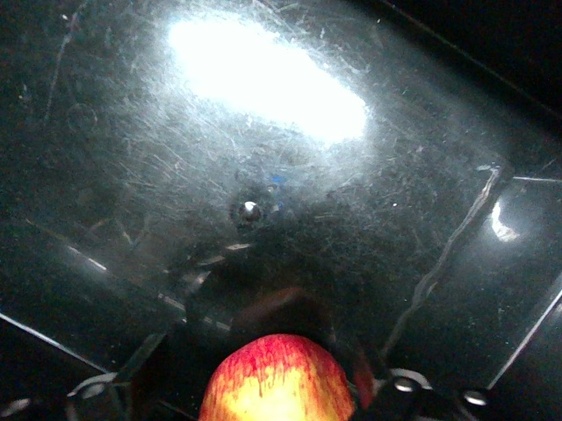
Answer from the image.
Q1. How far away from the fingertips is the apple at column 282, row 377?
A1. roughly 1.2 in

